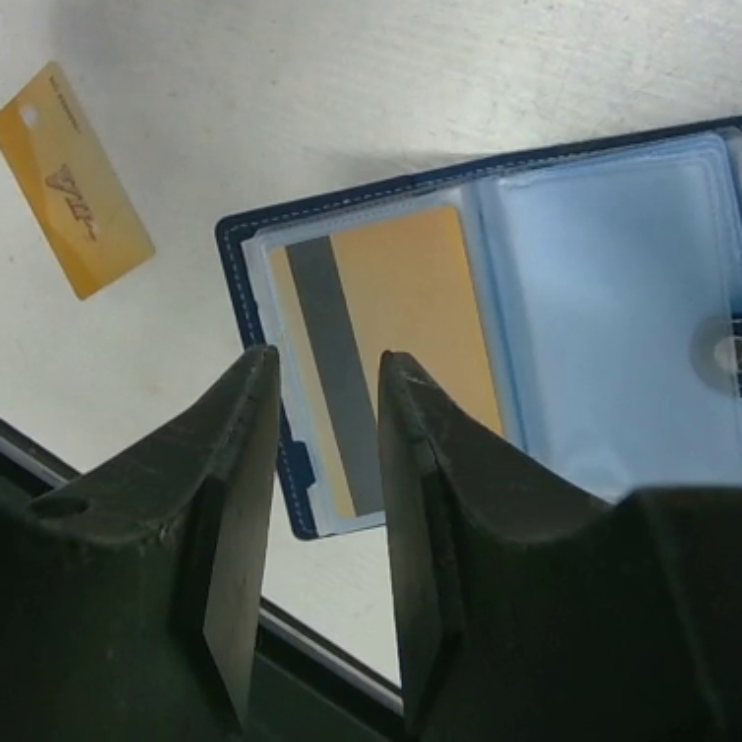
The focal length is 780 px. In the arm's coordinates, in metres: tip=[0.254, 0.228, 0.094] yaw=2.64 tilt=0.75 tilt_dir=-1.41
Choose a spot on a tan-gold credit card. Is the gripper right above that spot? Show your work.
Tan-gold credit card: pixel (56, 156)
Where the gripper would land: (463, 267)
Gap right in the picture ≈ -0.183 m
Gap up in the picture ≈ 0.011 m
Picture right, in the arm's axes = (cos(yaw), sin(yaw)) = (cos(2.64), sin(2.64)) = (-0.877, 0.481)
Picture up, in the arm's axes = (-sin(yaw), cos(yaw)) = (-0.481, -0.877)
Move = gap right × picture right + gap up × picture up = -0.183 × (-0.877, 0.481) + 0.011 × (-0.481, -0.877) = (0.155, -0.098) m
Goal = tip + move = (0.254, 0.228) + (0.155, -0.098) = (0.409, 0.130) m
Distance to move = √(0.155² + (-0.098)²) = 0.183 m
Lined up (within 0.02 m)? 0.183 ≥ 0.02, so no
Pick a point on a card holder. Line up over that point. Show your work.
Card holder: pixel (611, 298)
Where the gripper would land: (463, 267)
Gap right in the picture ≈ 0.038 m
Gap up in the picture ≈ -0.004 m
Picture right, in the arm's axes = (cos(yaw), sin(yaw)) = (cos(2.64), sin(2.64)) = (-0.877, 0.481)
Picture up, in the arm's axes = (-sin(yaw), cos(yaw)) = (-0.481, -0.877)
Move = gap right × picture right + gap up × picture up = 0.038 × (-0.877, 0.481) + (-0.004) × (-0.481, -0.877) = (-0.031, 0.022) m
Goal = tip + move = (0.254, 0.228) + (-0.031, 0.022) = (0.223, 0.250) m
Distance to move = √((-0.031)² + 0.022²) = 0.038 m
Lined up already (within 0.02 m)? 0.038 ≥ 0.02, so no
